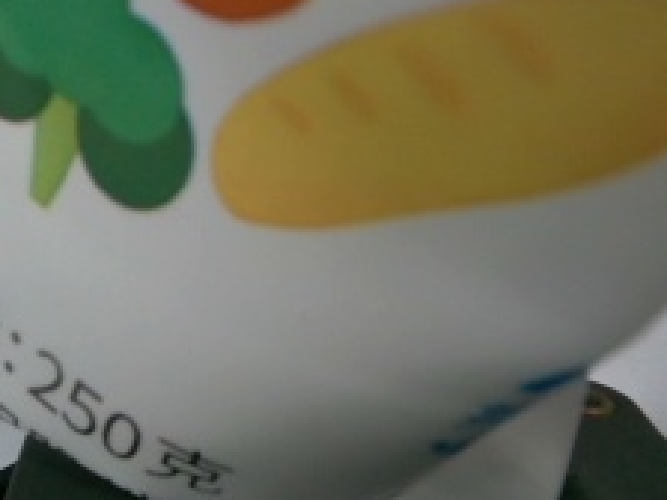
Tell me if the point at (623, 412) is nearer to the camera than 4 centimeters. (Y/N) N.
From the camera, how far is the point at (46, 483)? About 6.3 centimeters.
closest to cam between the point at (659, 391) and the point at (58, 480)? The point at (58, 480).
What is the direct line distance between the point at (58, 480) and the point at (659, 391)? About 10.1 centimeters.
